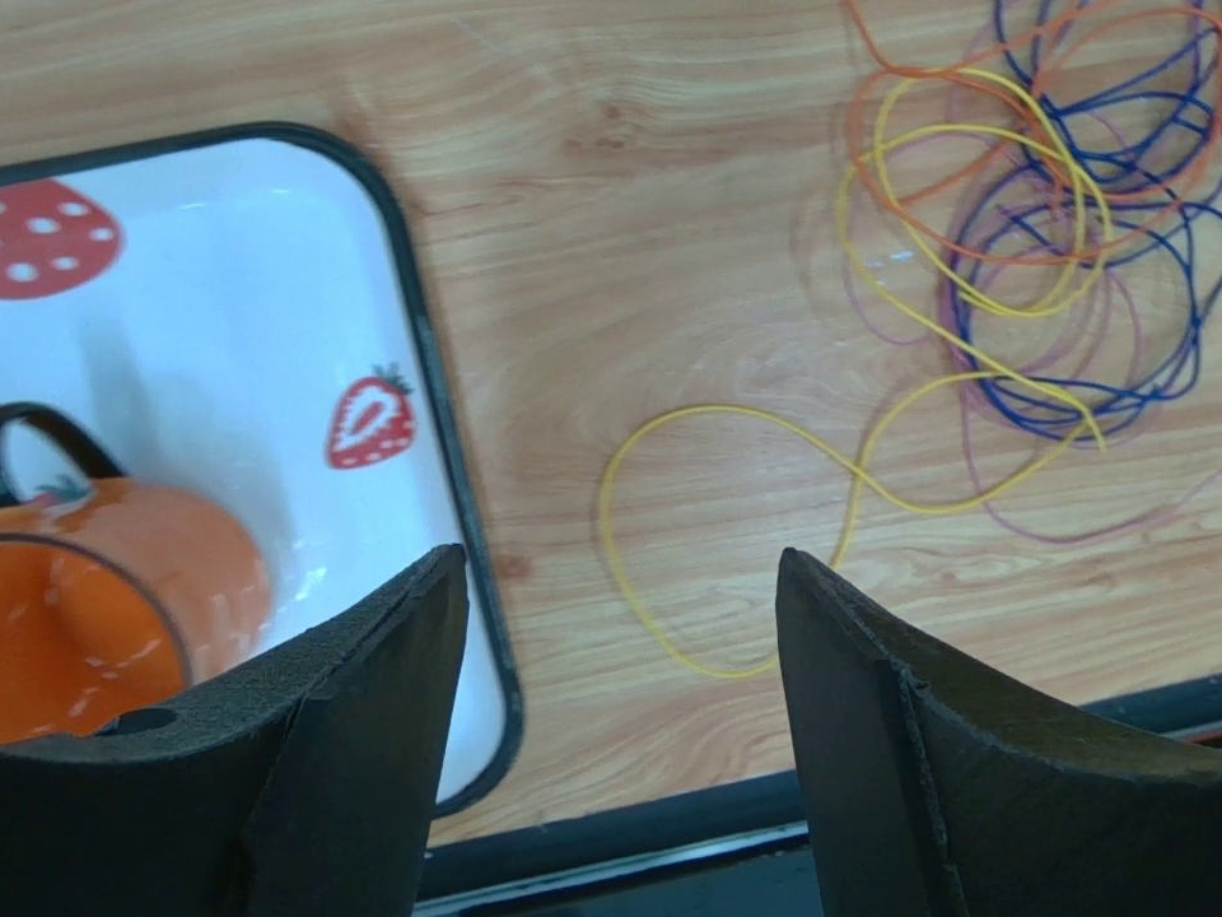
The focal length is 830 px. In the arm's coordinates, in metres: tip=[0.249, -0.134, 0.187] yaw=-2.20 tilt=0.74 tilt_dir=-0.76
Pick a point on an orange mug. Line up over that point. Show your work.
Orange mug: at (84, 609)
Spot straight below the gripper: (570, 448)
Gap right in the picture ~ -0.181 m
Gap up in the picture ~ -0.057 m
Picture right, in the arm's axes = (cos(yaw), sin(yaw)) = (cos(-2.20), sin(-2.20)) = (-0.589, -0.808)
Picture up, in the arm's axes = (-sin(yaw), cos(yaw)) = (0.808, -0.589)
Move = gap right * picture right + gap up * picture up = -0.181 * (-0.589, -0.808) + (-0.057) * (0.808, -0.589) = (0.061, 0.180) m
New position = tip + move = (0.249, -0.134) + (0.061, 0.180) = (0.310, 0.046) m
Length of the move = sqrt(0.061**2 + 0.180**2) = 0.190 m
Lined up already (within 0.02 m)? 0.190 >= 0.02, so no
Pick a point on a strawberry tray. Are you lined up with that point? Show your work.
Strawberry tray: at (163, 284)
Spot straight below the gripper: (570, 448)
Gap right in the picture ~ -0.146 m
Gap up in the picture ~ 0.062 m
Picture right, in the arm's axes = (cos(yaw), sin(yaw)) = (cos(-2.20), sin(-2.20)) = (-0.589, -0.808)
Picture up, in the arm's axes = (-sin(yaw), cos(yaw)) = (0.808, -0.589)
Move = gap right * picture right + gap up * picture up = -0.146 * (-0.589, -0.808) + 0.062 * (0.808, -0.589) = (0.136, 0.081) m
New position = tip + move = (0.249, -0.134) + (0.136, 0.081) = (0.385, -0.053) m
Length of the move = sqrt(0.136**2 + 0.081**2) = 0.158 m
Lined up (within 0.02 m)? 0.158 >= 0.02, so no
